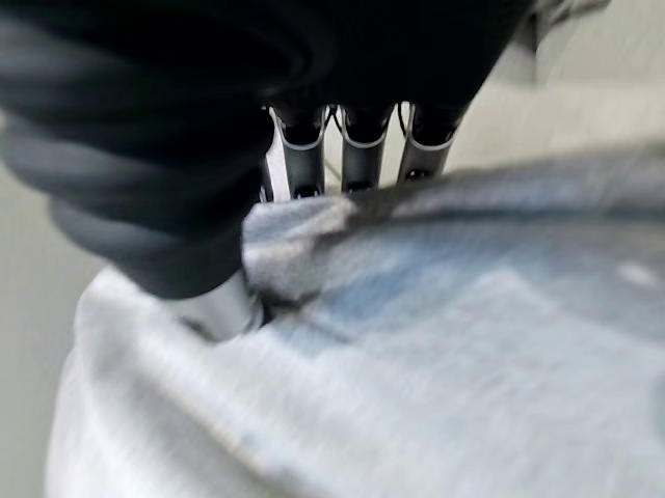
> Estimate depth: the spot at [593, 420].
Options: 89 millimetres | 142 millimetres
89 millimetres
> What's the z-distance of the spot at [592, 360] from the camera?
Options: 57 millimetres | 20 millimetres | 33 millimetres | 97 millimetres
97 millimetres
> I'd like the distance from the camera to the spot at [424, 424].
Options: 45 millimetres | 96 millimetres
96 millimetres
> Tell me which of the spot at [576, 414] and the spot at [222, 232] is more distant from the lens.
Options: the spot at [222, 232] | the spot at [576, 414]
the spot at [576, 414]
